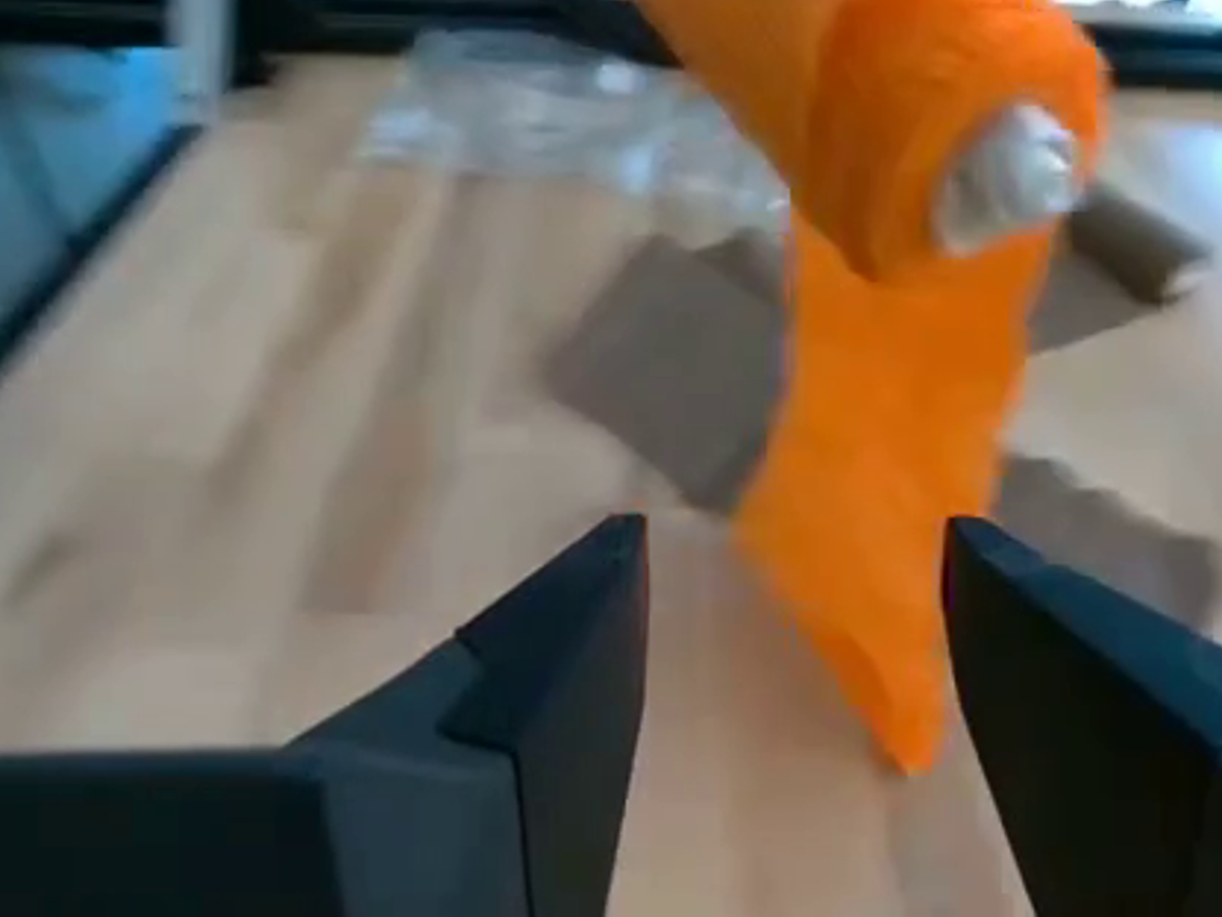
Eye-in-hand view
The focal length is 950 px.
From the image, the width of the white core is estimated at 1.5 cm.
